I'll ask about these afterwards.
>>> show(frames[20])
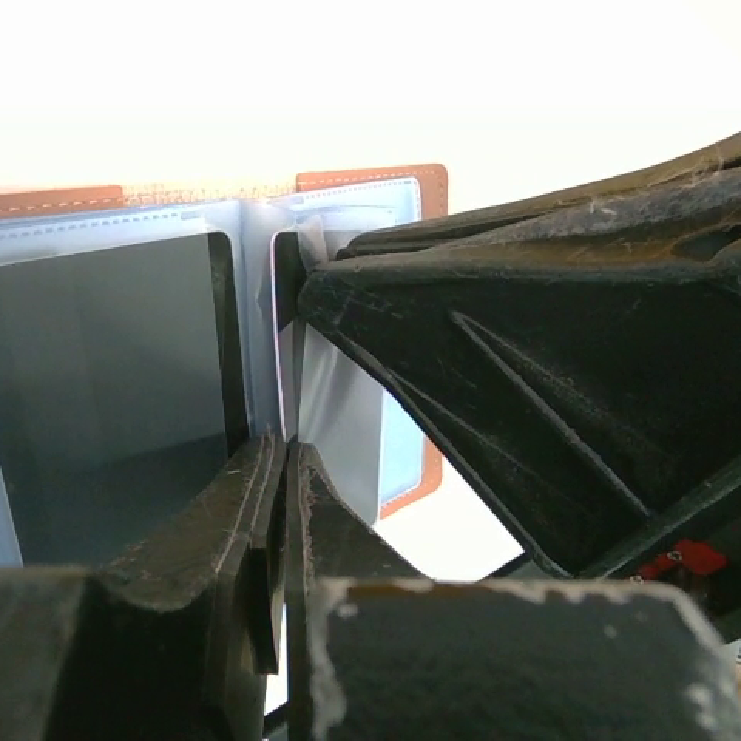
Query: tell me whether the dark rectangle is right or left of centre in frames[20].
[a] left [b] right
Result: a
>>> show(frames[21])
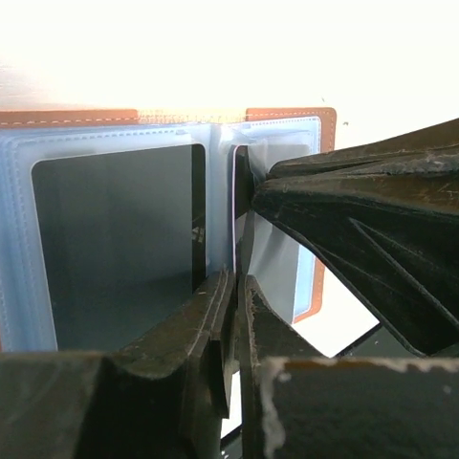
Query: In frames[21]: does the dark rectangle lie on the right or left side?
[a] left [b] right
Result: a
